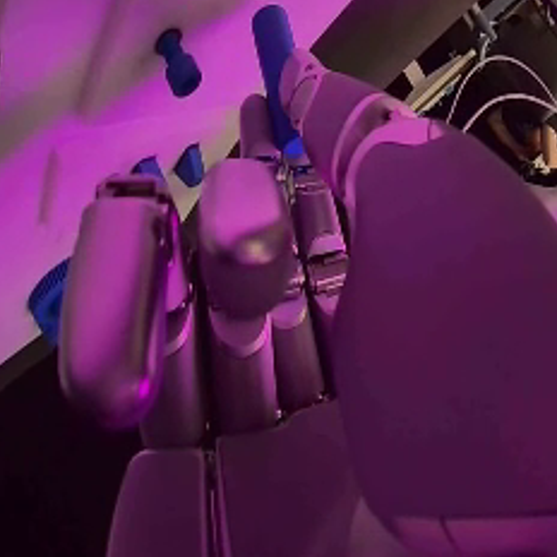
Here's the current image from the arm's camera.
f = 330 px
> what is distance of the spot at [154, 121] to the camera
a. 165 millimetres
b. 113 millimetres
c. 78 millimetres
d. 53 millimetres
a.
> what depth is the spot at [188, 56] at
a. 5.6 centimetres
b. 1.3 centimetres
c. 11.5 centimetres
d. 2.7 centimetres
c.
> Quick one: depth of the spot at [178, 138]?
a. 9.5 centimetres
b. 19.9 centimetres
b.
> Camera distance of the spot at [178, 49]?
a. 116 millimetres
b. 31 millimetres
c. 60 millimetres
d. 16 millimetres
a.
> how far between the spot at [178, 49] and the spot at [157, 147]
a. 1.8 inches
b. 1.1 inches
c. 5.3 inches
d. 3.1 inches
d.
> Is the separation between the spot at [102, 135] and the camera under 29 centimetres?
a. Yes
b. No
a.
